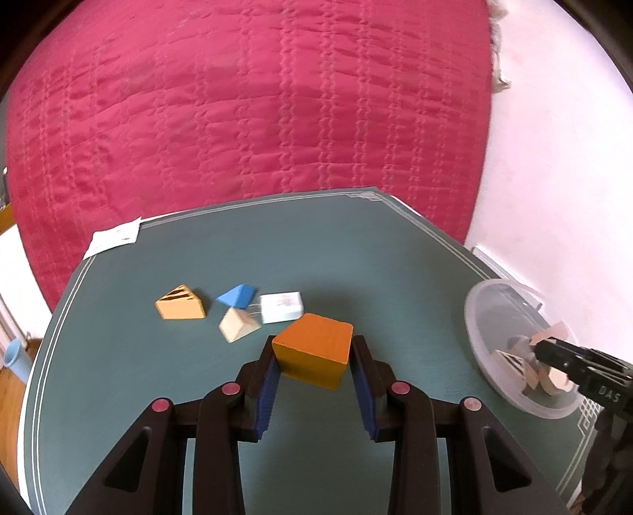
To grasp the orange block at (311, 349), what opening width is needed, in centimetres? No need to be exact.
3 cm.
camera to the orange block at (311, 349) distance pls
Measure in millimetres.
98 mm.
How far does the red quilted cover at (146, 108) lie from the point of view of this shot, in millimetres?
355 mm.
